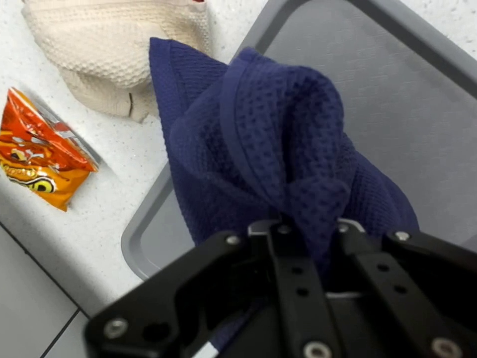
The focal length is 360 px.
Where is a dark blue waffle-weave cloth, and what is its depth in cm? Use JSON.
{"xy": [264, 157], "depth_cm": 13.4}
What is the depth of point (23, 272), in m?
0.522
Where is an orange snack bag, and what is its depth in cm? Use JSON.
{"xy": [41, 157], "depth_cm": 39.5}
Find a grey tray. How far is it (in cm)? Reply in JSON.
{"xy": [443, 125], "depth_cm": 31.2}
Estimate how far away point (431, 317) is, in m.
0.077
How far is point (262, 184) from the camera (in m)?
0.134
